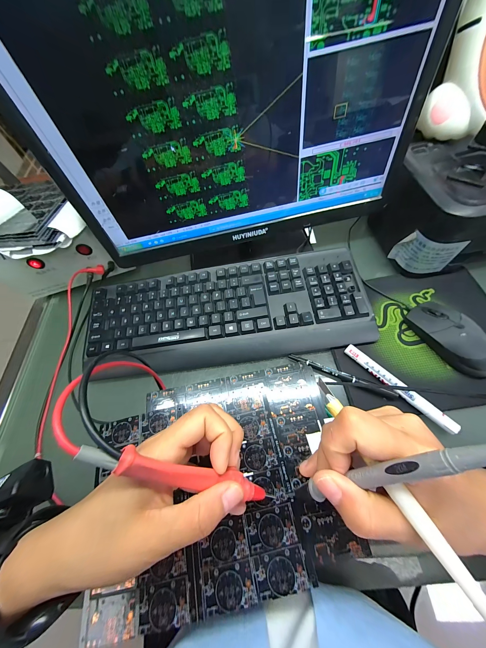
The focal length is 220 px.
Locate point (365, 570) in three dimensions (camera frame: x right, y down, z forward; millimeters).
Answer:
(125, 253, 225)

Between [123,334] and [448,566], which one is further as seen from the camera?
[123,334]

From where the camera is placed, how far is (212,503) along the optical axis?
5.14 inches

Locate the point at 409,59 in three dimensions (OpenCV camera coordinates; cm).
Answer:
(17.0, -27.0, 22.4)

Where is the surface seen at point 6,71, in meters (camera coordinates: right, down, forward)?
(-0.208, -0.222, 0.193)

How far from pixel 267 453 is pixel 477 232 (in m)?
0.371

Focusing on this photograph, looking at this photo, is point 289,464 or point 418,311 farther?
point 418,311

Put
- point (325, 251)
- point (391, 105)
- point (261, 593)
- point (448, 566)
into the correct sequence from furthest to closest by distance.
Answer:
point (325, 251), point (391, 105), point (261, 593), point (448, 566)

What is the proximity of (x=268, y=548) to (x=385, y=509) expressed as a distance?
0.314 ft

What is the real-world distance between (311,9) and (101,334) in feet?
1.409

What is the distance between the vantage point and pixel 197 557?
162 mm

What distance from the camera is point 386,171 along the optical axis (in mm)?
307

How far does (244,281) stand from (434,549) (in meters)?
0.312

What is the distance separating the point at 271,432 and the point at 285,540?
7.2 centimetres

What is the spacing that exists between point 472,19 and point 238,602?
577mm

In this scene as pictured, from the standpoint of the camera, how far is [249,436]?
0.200m

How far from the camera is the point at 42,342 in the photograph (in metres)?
0.392

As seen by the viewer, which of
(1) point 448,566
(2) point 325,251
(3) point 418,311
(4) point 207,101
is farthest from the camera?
(2) point 325,251

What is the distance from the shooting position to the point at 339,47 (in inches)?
8.29

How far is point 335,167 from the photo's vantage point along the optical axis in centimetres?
29.3

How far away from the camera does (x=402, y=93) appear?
24.4cm

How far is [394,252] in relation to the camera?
357 mm

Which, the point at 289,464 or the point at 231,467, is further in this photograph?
the point at 289,464
